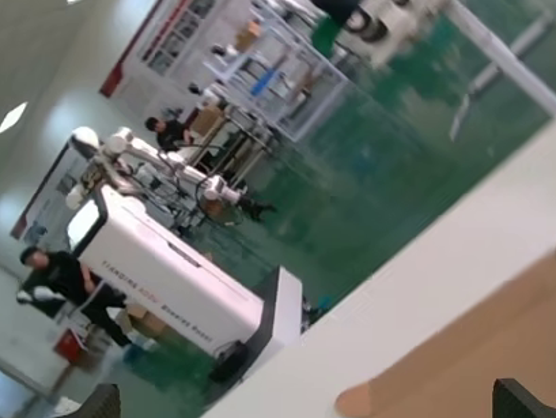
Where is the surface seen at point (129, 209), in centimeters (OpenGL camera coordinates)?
(-65.7, 0.2, -238.6)

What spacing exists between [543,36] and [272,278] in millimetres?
1699

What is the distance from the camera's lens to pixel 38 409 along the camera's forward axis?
6665mm

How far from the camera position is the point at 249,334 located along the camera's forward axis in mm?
2314

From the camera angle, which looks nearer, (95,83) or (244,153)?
(244,153)

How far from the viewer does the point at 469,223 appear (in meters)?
0.620

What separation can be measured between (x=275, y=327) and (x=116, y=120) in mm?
6223

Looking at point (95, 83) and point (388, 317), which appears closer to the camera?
point (388, 317)

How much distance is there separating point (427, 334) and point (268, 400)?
30.9 cm

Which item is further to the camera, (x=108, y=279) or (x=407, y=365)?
(x=108, y=279)

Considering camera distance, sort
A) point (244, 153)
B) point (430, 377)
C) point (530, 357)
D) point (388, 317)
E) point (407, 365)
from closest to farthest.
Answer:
1. point (530, 357)
2. point (430, 377)
3. point (407, 365)
4. point (388, 317)
5. point (244, 153)

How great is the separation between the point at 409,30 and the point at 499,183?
120.7 cm

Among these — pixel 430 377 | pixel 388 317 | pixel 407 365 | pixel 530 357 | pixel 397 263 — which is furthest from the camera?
pixel 397 263

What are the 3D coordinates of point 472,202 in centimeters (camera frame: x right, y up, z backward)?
(23.8, 0.9, -64.6)

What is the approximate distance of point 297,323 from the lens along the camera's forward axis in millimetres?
2348

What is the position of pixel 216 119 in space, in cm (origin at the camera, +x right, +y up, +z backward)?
(-77.0, 113.6, -669.7)

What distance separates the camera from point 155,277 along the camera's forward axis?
7.511 feet

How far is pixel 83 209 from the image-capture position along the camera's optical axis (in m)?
2.532

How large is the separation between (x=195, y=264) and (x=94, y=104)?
6078mm

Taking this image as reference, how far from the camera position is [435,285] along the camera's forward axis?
603 millimetres

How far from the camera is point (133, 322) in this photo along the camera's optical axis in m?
5.278

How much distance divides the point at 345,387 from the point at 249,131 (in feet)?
19.895

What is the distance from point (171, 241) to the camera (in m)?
2.401
